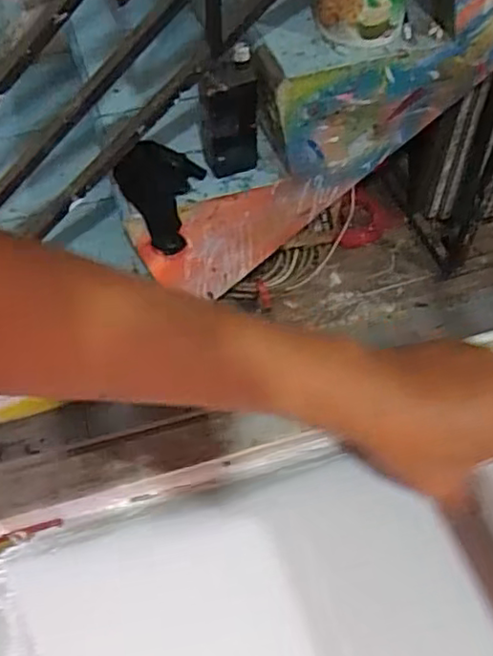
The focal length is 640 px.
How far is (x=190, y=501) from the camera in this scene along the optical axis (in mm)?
436

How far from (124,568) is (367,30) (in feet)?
2.912

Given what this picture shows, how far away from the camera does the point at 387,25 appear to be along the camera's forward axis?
0.986 m

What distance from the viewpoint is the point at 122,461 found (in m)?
0.423

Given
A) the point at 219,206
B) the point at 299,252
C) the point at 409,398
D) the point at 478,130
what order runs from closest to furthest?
1. the point at 409,398
2. the point at 219,206
3. the point at 478,130
4. the point at 299,252

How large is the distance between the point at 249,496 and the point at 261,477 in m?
0.017

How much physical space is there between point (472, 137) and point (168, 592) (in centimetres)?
134.5

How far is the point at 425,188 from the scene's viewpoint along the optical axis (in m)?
1.627

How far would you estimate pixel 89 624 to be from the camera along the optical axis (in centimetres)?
39.6

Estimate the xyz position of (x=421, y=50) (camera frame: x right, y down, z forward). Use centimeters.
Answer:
(28.7, -45.4, 103.6)

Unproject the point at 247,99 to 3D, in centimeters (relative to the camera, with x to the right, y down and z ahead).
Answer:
(0.3, -38.0, 106.2)

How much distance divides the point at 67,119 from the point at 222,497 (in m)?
0.763

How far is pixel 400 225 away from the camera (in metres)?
1.673

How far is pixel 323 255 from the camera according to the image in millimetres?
1638

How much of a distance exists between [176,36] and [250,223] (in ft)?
1.243

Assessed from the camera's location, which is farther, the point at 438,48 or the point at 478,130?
the point at 478,130

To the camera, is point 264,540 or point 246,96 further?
point 246,96

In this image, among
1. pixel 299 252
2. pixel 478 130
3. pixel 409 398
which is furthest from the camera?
pixel 299 252

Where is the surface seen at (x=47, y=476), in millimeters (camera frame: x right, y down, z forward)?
(-130, 97, 421)

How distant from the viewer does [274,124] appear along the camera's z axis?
1108 millimetres

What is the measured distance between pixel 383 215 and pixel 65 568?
145.0cm

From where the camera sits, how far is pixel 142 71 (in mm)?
1263

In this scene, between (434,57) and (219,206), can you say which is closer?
(434,57)
